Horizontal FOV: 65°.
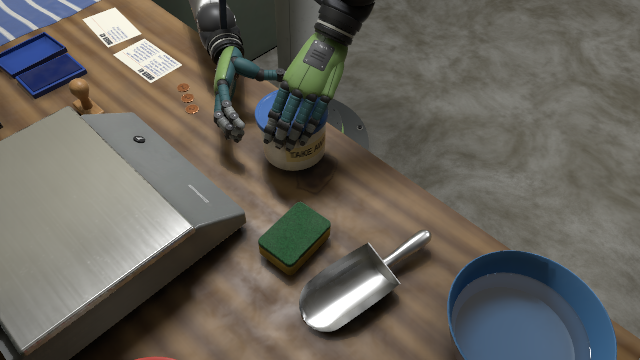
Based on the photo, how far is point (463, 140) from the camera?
205.9 cm

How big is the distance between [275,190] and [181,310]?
236 mm

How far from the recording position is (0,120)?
891 mm

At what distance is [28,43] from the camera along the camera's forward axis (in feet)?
3.358

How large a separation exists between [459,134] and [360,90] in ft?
1.574

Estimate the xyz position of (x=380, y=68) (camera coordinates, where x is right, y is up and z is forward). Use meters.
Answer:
(0.284, 0.523, 2.341)

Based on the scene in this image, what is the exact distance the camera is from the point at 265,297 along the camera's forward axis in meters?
0.687

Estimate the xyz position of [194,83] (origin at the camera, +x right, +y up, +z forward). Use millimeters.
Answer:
(-242, 186, 964)

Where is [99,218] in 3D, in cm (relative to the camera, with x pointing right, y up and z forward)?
(-28.2, -4.9, 63.8)

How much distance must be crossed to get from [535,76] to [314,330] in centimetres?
206.6

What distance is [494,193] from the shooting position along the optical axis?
1.888 m

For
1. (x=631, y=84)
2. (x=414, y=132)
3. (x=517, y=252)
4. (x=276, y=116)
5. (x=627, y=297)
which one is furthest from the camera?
(x=631, y=84)

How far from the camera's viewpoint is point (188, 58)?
1.011m

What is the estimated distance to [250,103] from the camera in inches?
36.68

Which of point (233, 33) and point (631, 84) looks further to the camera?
point (631, 84)

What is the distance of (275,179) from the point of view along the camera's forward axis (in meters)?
0.819

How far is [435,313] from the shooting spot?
0.678 m

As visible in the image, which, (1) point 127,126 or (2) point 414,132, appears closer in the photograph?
(1) point 127,126

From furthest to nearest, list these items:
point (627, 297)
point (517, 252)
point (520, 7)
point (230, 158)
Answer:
point (520, 7), point (627, 297), point (230, 158), point (517, 252)

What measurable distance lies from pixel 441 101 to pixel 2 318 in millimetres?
1942

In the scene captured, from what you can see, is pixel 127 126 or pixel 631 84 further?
pixel 631 84

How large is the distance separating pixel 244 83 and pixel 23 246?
1.626 ft

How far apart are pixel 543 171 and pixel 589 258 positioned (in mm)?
392
